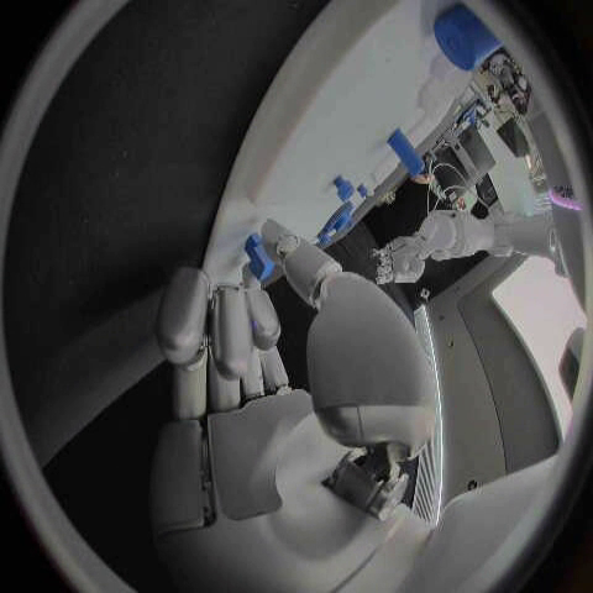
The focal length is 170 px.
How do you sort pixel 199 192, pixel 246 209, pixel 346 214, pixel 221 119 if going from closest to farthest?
pixel 221 119 < pixel 199 192 < pixel 246 209 < pixel 346 214

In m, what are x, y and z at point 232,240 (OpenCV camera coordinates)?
(-0.041, -0.032, 0.111)

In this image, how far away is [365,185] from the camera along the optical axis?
24.6cm

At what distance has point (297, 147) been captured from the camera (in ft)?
0.199

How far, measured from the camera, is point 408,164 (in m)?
0.108

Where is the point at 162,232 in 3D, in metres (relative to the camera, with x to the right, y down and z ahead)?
(-0.064, -0.025, 0.066)

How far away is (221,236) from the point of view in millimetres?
97

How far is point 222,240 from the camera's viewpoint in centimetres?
10.1

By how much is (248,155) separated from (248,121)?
0.040 ft

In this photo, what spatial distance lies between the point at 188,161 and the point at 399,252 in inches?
18.01

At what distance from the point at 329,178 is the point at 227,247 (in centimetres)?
8.4

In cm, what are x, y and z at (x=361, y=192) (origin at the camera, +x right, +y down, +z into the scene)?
(10.9, -13.0, 22.7)

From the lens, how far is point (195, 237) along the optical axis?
0.290ft

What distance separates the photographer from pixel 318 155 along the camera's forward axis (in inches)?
2.93

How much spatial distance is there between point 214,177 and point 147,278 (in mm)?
62

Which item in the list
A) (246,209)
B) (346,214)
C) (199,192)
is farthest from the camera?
(346,214)

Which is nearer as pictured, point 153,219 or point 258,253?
point 153,219

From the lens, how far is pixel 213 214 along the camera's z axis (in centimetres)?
8.6

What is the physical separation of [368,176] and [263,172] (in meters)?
0.213

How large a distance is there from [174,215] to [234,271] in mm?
91

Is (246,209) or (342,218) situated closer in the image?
(246,209)

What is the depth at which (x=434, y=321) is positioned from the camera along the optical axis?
205.5cm

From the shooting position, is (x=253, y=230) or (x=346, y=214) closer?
(x=253, y=230)
